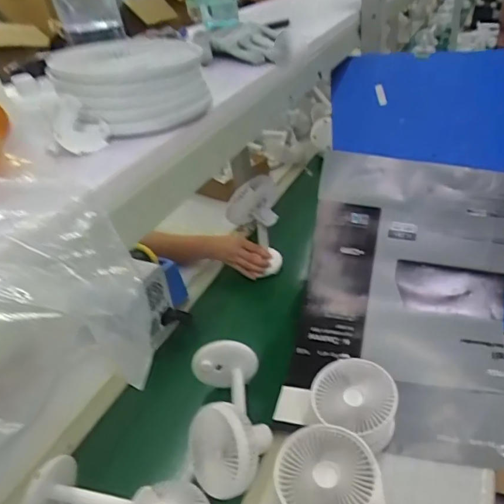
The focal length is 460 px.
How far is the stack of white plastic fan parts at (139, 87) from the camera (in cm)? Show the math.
Edges: (45, 72), (201, 49)
Real size ≈ 14.6 cm
Apparent size = √((201 - 45)² + (72 - 49)²) = 158 px
Distance from the camera = focal length × real size / apparent size = 460 × 14.6 / 158 = 42.5 cm
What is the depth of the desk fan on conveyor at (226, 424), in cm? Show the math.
Edges: (234, 340), (228, 499)
Real size ≈ 25.2 cm
Apparent size = √((234 - 228)² + (499 - 340)²) = 159 px
Distance from the camera = focal length × real size / apparent size = 460 × 25.2 / 159 = 72.9 cm
